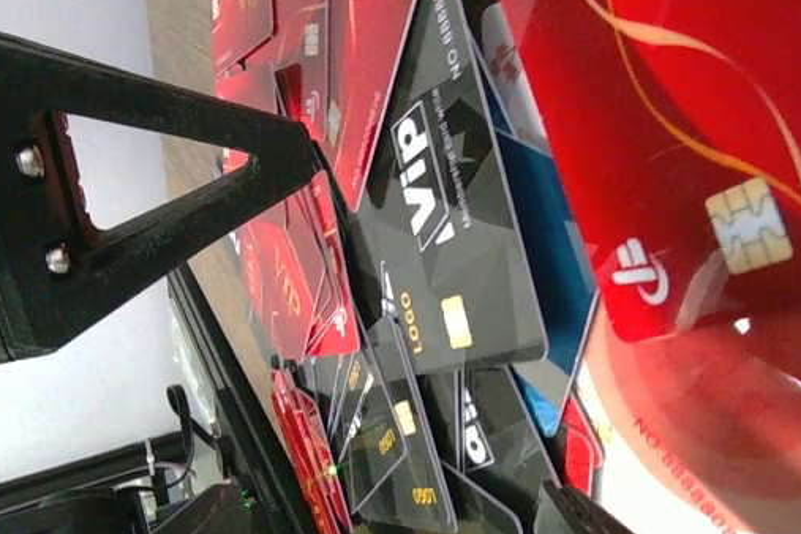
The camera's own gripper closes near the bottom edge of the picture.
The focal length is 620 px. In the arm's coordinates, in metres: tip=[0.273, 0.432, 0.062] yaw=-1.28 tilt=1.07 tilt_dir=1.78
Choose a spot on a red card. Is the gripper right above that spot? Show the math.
Red card: pixel (231, 37)
Where the gripper would land: (599, 444)
Error right in the image ≈ -0.198 m
Error up in the image ≈ 0.075 m
Image right, in the arm's axes = (cos(yaw), sin(yaw)) = (cos(-1.28), sin(-1.28)) = (0.287, -0.958)
Image up, in the arm's axes = (-sin(yaw), cos(yaw)) = (0.958, 0.287)
Move = error right × image right + error up × image up = -0.198 × (0.287, -0.958) + 0.075 × (0.958, 0.287) = (0.015, 0.211) m
Target = tip + move = (0.273, 0.432) + (0.015, 0.211) = (0.288, 0.643) m
Distance to move = √(0.015² + 0.211²) = 0.212 m
Lined up (within 0.02 m)? 0.212 ≥ 0.02, so no
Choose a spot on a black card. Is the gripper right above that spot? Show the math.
Black card: pixel (438, 212)
Where the gripper would land: (599, 444)
Error right in the image ≈ -0.044 m
Error up in the image ≈ 0.035 m
Image right, in the arm's axes = (cos(yaw), sin(yaw)) = (cos(-1.28), sin(-1.28)) = (0.287, -0.958)
Image up, in the arm's axes = (-sin(yaw), cos(yaw)) = (0.958, 0.287)
Move = error right × image right + error up × image up = -0.044 × (0.287, -0.958) + 0.035 × (0.958, 0.287) = (0.021, 0.052) m
Target = tip + move = (0.273, 0.432) + (0.021, 0.052) = (0.294, 0.484) m
Distance to move = √(0.021² + 0.052²) = 0.056 m
Lined up (within 0.02 m)? 0.056 ≥ 0.02, so no
